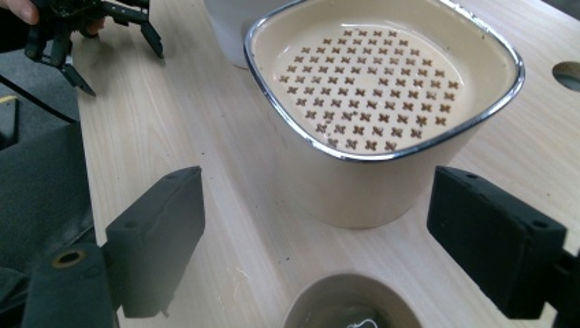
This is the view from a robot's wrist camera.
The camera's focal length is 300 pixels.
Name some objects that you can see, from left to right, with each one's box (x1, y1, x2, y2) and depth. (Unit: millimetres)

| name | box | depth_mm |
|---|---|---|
| dark office chair | [0, 123, 96, 310] | 384 |
| beige perforated container | [245, 0, 524, 228] | 192 |
| beige bowl | [283, 273, 421, 328] | 181 |

